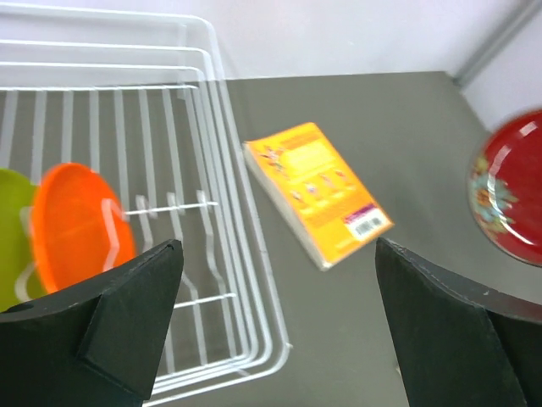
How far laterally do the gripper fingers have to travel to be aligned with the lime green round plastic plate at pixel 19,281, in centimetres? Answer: 20.2 to the left
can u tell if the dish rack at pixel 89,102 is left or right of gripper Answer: left
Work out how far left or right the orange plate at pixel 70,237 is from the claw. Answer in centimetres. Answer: 15.9 to the left
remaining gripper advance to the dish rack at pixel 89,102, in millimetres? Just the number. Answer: 306
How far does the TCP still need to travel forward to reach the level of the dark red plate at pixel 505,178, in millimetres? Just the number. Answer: 153
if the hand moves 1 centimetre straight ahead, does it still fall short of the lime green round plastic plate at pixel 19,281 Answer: yes
